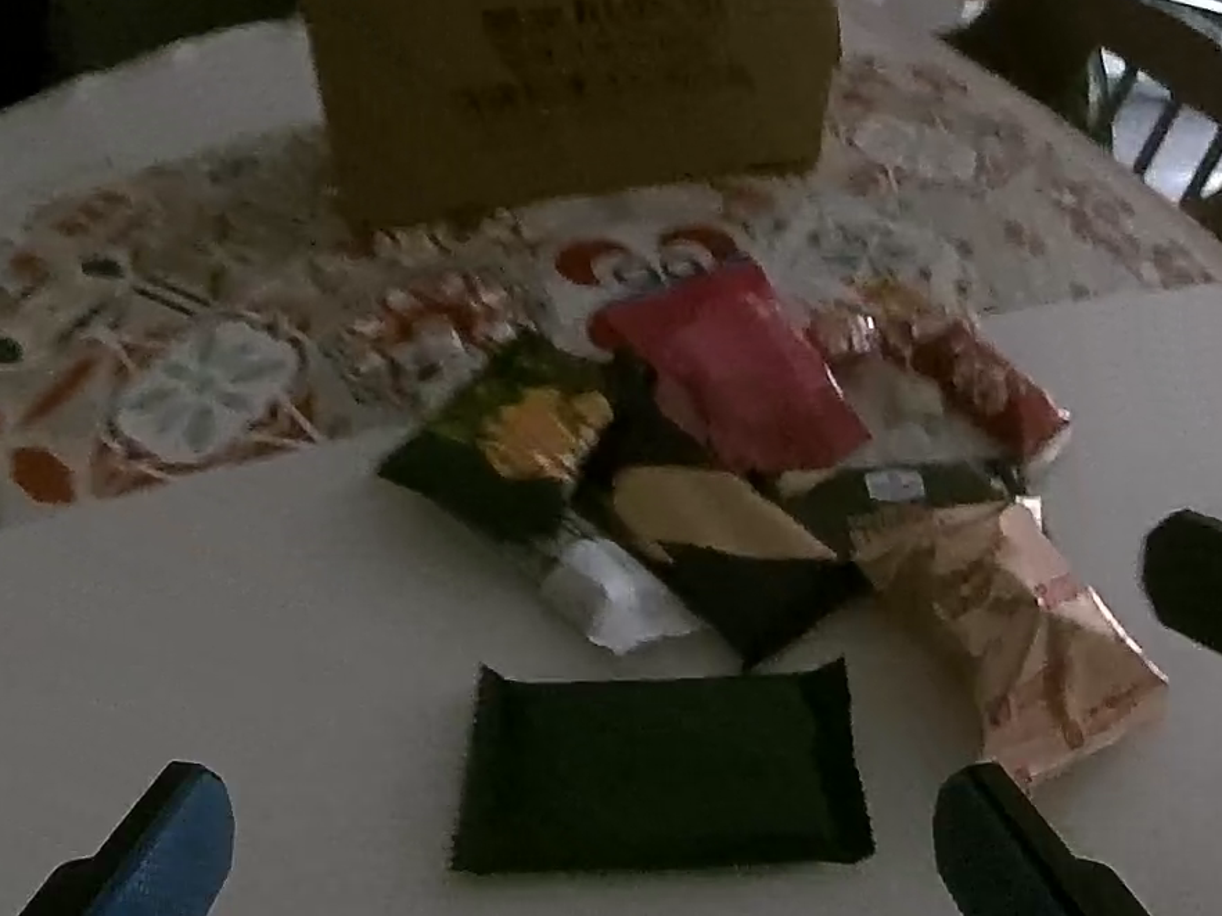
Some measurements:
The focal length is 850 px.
Query: When sorting by increasing size, is it an error if the dark green packet at pixel (589, 776) comes later than the cardboard box at pixel (574, 20)?
Result: yes
Query: Which would less easily pass through a narrow gap, the cardboard box at pixel (574, 20) or the dark green packet at pixel (589, 776)?
Result: the cardboard box
